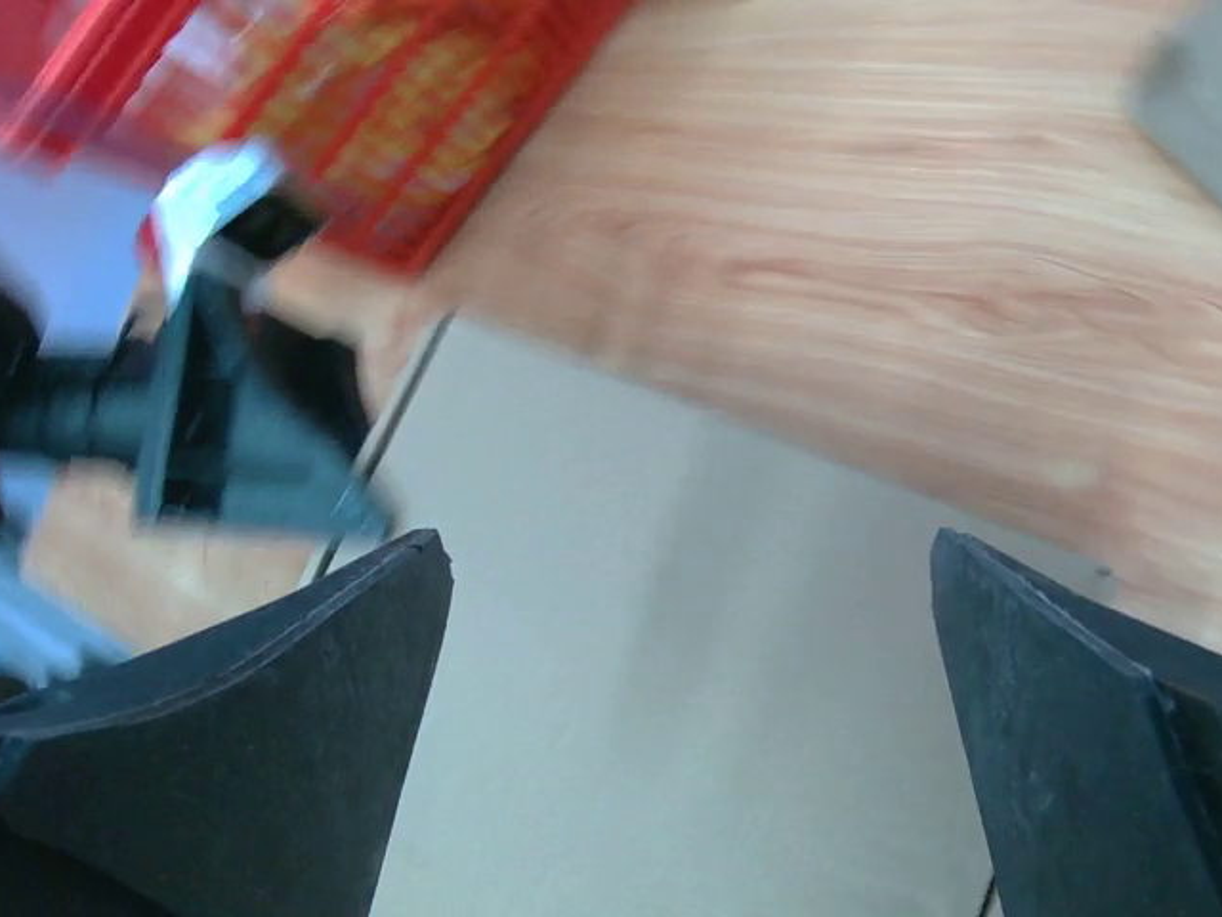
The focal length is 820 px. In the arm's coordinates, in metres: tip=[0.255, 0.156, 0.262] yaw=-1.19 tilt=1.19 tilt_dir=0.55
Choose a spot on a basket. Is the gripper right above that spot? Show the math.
Basket: pixel (396, 90)
Going straight down, the gripper lands at: (833, 610)
Error right in the image ≈ -0.232 m
Error up in the image ≈ 0.290 m
Image right, in the arm's axes = (cos(yaw), sin(yaw)) = (cos(-1.19), sin(-1.19)) = (0.372, -0.928)
Image up, in the arm's axes = (-sin(yaw), cos(yaw)) = (0.928, 0.372)
Move = error right × image right + error up × image up = -0.232 × (0.372, -0.928) + 0.290 × (0.928, 0.372) = (0.183, 0.323) m
Target = tip + move = (0.255, 0.156) + (0.183, 0.323) = (0.438, 0.479) m
Distance to move = √(0.183² + 0.323²) = 0.371 m
Lined up (within 0.02 m)? 0.371 ≥ 0.02, so no
